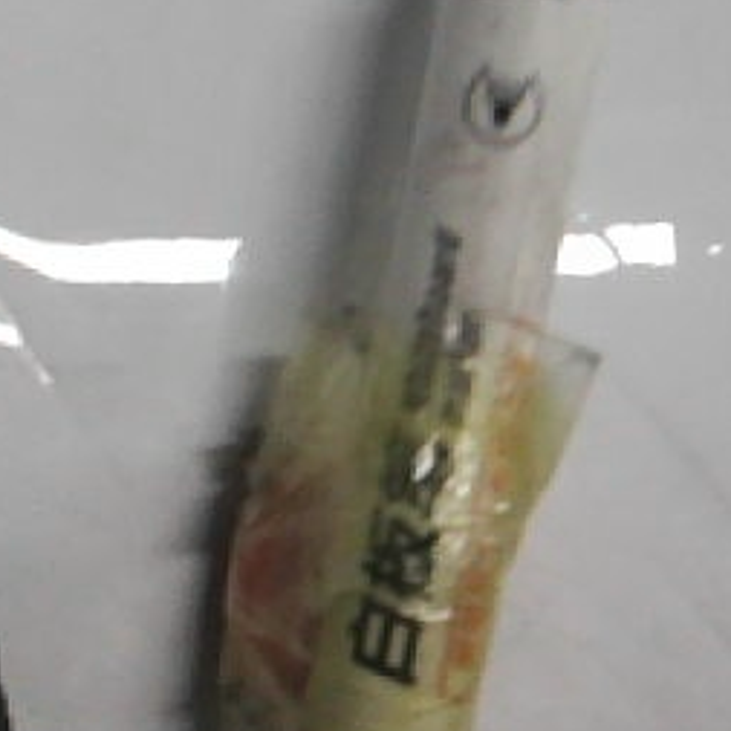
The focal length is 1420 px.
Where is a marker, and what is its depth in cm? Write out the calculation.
Pixel: (455, 339)
Opposite edges: (357, 460), (534, 489)
Apparent span = √((534 − 357)² + (489 − 460)²) = 179 px
Physical span ≈ 1.6 cm
Depth = focal length × physical span / apparent span = 1420 × 1.6 / 179 = 12.7 cm
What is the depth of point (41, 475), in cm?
13.1
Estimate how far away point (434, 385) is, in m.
0.121
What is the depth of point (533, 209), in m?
0.121
